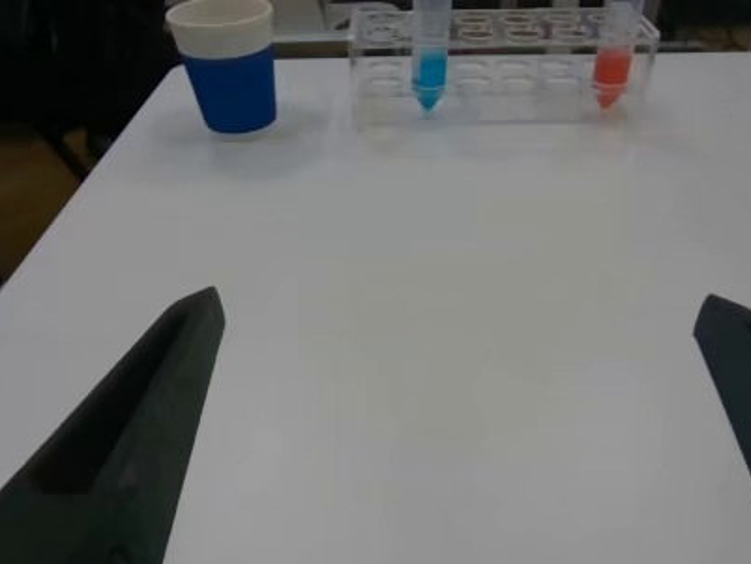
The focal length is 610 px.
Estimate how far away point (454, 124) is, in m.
0.503
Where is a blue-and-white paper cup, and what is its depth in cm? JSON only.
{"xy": [220, 27], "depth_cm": 42.2}
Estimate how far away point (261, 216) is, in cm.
40.8
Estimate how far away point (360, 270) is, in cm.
36.5
